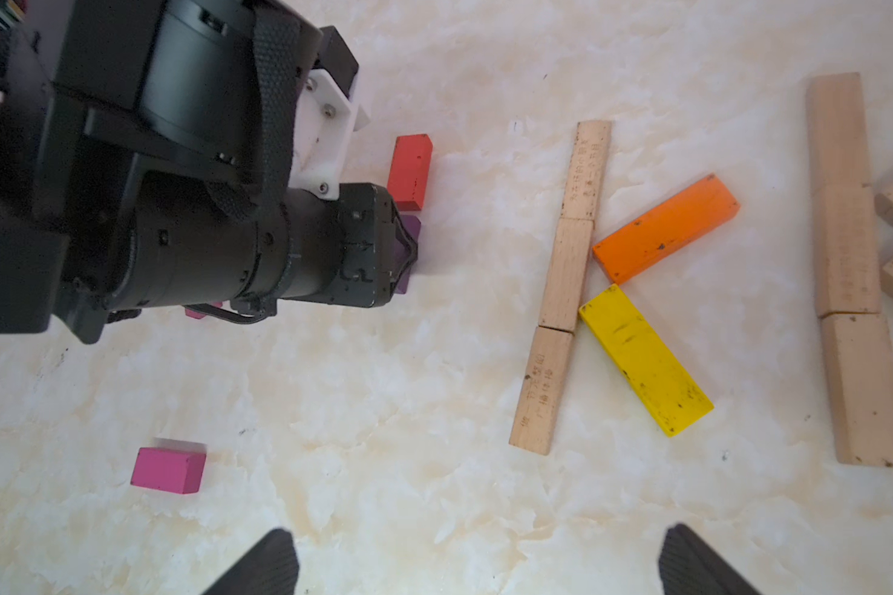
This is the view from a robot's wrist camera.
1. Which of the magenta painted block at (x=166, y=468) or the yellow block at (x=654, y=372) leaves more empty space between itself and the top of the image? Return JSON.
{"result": "the magenta painted block"}
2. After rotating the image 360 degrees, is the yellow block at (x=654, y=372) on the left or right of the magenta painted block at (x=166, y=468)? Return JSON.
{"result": "right"}
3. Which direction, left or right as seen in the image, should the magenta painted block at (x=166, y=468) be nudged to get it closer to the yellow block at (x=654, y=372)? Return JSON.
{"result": "right"}
